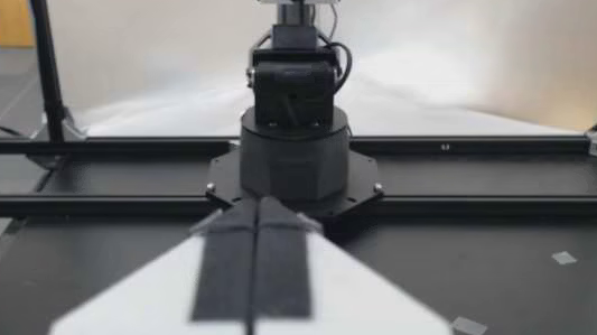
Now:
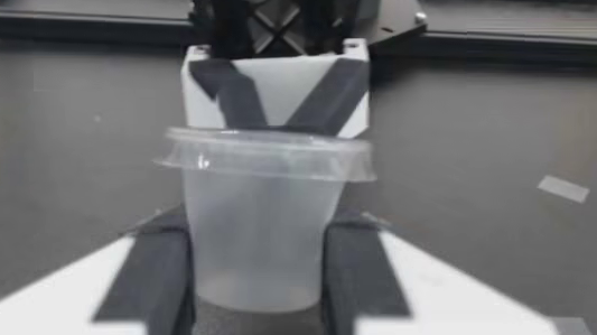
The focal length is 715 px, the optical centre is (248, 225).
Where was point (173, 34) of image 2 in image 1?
[195, 207]
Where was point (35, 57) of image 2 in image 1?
[95, 231]
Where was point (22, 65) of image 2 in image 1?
[87, 239]
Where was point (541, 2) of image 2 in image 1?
[485, 156]
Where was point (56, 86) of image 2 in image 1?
[111, 257]
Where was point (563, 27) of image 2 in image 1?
[498, 180]
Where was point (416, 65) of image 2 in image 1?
[376, 223]
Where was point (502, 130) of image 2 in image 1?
[432, 279]
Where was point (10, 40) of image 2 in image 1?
[76, 217]
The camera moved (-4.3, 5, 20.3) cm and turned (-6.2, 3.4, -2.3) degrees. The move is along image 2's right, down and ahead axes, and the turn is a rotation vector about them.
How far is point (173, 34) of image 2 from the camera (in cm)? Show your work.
Same point in image 1: (195, 207)
Lens distortion: small
Without the rotation = (195, 207) rotated by (6.2, -3.4, 2.3) degrees = (154, 126)
Shift in y = 126 - 34 = 92 px
Pixels from centre = 126 - 225 = -99 px
Depth = (focal length * move down - pixels from centre * move ahead) / shift = (715 * 5 - (-99) * 20.3) / 92 = (3575 - (-2009.7)) / 92 = 5584.7 / 92 = 60.7 cm
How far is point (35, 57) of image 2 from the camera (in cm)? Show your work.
Same point in image 1: (95, 231)
Lens distortion: small
Without the rotation = (95, 231) rotated by (6.2, -3.4, 2.3) degrees = (50, 146)
Shift in y = 146 - 57 = 89 px
Pixels from centre = 146 - 225 = -79 px
Depth = (focal length * move down - pixels from centre * move ahead) / shift = (715 * 5 - (-79) * 20.3) / 89 = (3575 - (-1603.7)) / 89 = 5178.7 / 89 = 58.2 cm
